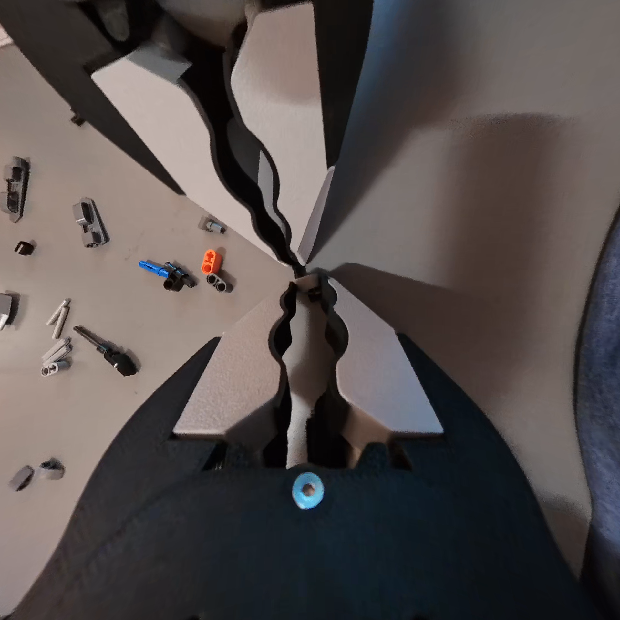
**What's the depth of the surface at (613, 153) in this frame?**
13 centimetres.

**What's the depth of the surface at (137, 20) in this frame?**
7 centimetres.

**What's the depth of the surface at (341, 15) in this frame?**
6 centimetres.

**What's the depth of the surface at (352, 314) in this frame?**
10 centimetres.

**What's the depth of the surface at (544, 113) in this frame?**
13 centimetres.

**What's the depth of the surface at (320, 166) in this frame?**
9 centimetres.

